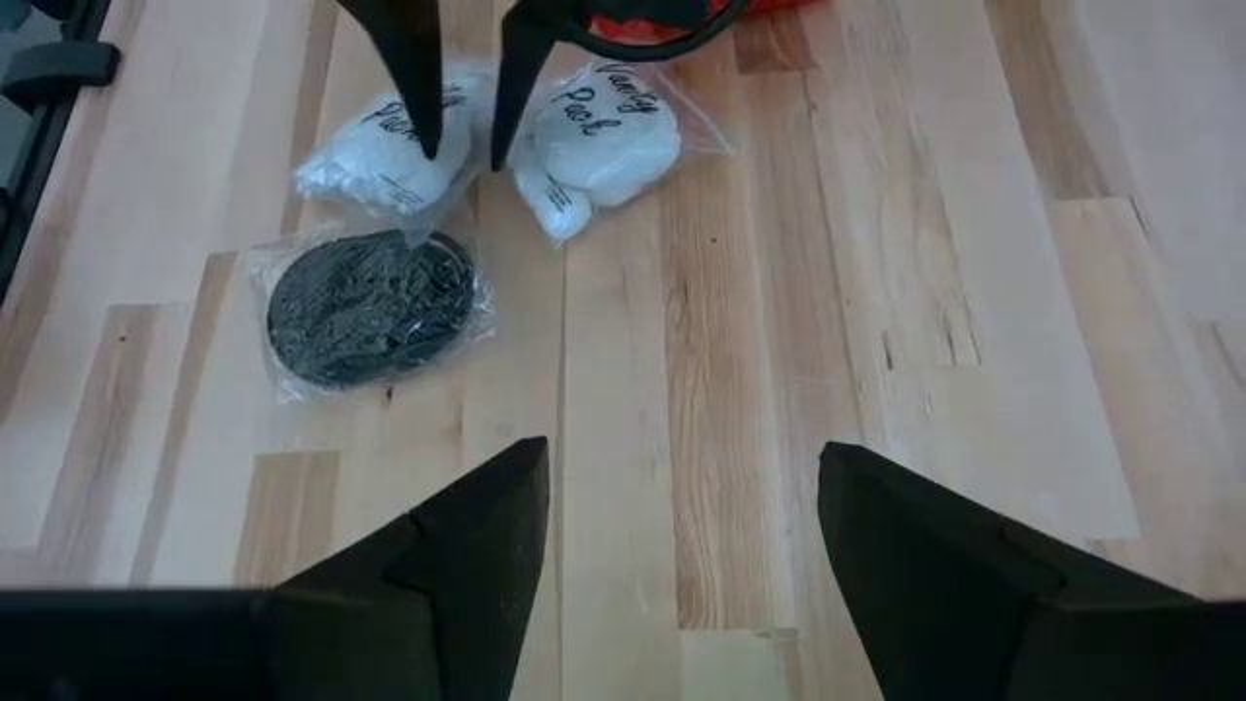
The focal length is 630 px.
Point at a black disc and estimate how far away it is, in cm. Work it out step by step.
Pixel: (370, 304)
Endpoints: (270, 331), (474, 280)
Span in the image = √((474 - 270)² + (331 - 280)²) = 210 px
Actual span ≈ 9.5 cm
Depth = focal length × actual span / span in the image = 630 × 9.5 / 210 = 28.5 cm
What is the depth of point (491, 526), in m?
0.075
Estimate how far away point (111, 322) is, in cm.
29.8
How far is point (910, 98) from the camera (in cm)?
31.2
